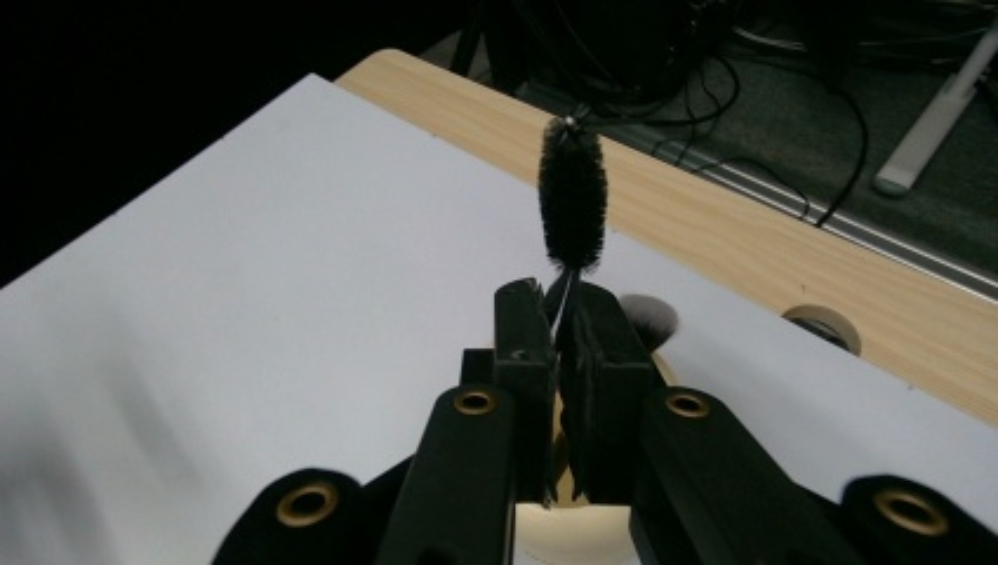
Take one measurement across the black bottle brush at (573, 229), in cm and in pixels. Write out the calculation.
Physical span ~ 1.1 cm
Opposite edges: (544, 229), (603, 229)
Apparent span = 603 - 544 = 59 px
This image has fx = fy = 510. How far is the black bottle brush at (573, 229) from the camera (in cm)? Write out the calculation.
Depth = focal length * physical span / apparent span = 510 * 1.1 / 59 = 9.5 cm
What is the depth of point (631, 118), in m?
1.382
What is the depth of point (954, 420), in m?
0.270
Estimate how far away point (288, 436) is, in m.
0.334
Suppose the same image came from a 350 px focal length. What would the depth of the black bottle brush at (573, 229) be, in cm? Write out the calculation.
Depth = focal length * physical span / apparent span = 350 * 1.1 / 59 = 6.5 cm
